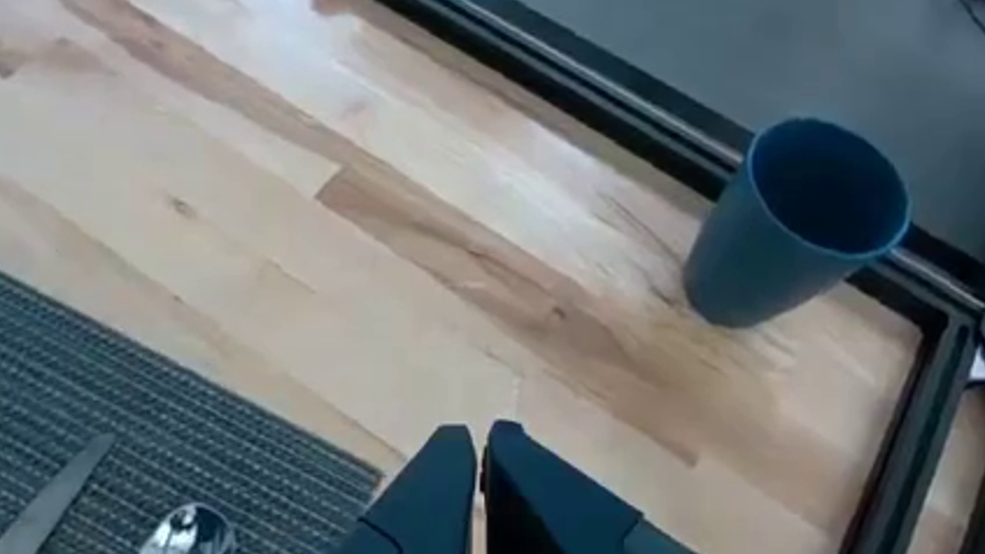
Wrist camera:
Where along the depth axis is the cup, counting from the camera? A rough figure will do. Reply in plain English. The image puts the cup at a depth of 0.38 m.
What would you say the width of the cup is? A rough figure will do. Reply in plain English. The width across the cup works out to 0.07 m.
